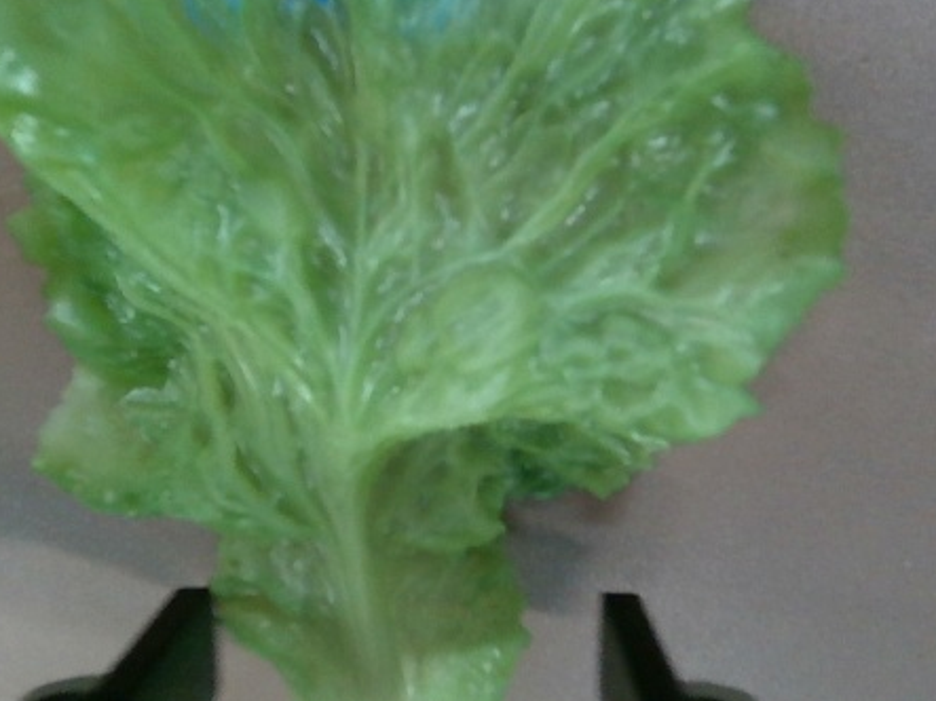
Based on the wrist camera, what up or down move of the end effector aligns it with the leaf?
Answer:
Up by 7.2cm.
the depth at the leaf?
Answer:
Roughly 10.7cm.
